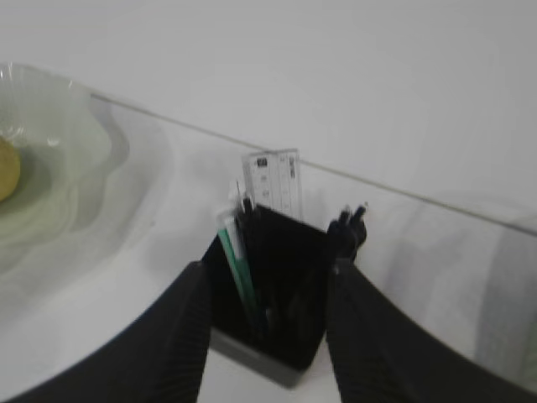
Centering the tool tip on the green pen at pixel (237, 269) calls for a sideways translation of 1.5 centimetres left.
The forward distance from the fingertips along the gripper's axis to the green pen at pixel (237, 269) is 9.8 centimetres.
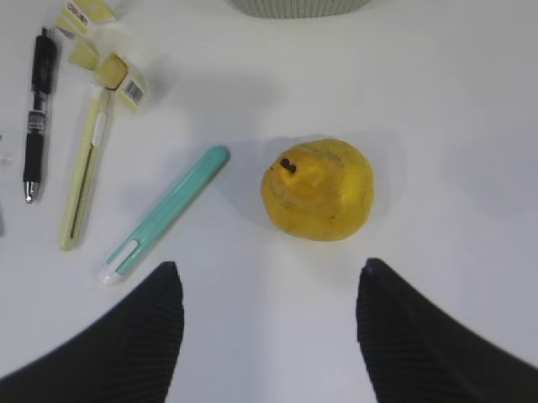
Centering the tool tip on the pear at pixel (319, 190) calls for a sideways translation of 3.2 centimetres right.
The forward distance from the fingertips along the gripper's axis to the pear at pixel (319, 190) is 10.7 centimetres.
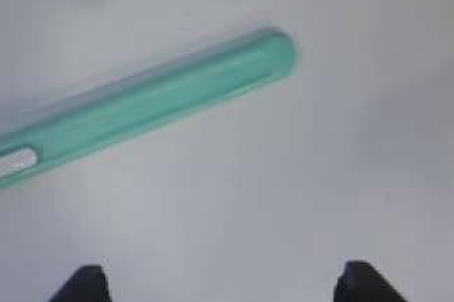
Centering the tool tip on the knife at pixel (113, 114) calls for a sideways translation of 3.3 centimetres left.
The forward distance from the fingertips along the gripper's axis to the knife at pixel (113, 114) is 10.9 centimetres.
